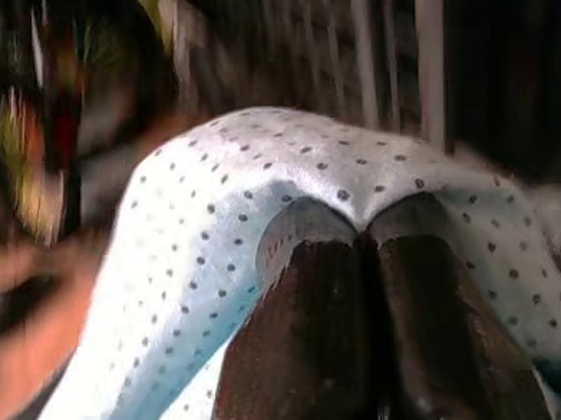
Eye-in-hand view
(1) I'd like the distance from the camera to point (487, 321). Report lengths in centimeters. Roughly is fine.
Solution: 6
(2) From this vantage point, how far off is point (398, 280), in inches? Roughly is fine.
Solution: 3
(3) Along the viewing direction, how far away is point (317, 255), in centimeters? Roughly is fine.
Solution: 7
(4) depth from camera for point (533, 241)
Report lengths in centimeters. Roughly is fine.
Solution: 9
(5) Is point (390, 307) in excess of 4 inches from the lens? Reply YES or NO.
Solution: NO
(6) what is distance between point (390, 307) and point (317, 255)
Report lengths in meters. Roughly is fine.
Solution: 0.01
